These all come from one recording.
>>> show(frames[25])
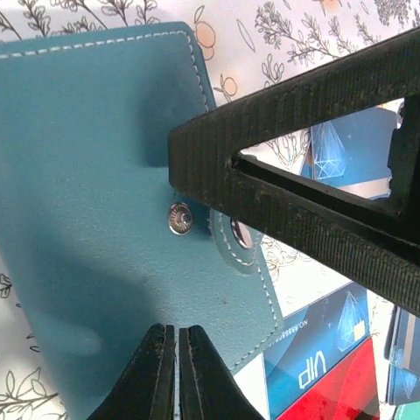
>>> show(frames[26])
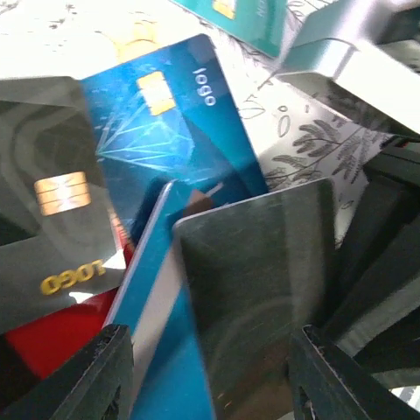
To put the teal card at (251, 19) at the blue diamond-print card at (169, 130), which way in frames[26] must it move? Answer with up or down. Down.
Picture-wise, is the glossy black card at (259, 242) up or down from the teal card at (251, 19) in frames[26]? Down.
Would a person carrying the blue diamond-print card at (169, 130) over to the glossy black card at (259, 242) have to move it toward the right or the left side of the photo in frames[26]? Right.
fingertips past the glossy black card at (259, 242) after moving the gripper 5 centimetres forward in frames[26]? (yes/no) Yes.
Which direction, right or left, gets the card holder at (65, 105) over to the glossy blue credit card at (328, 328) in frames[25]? Right.
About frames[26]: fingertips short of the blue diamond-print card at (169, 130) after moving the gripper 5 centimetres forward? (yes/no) No.
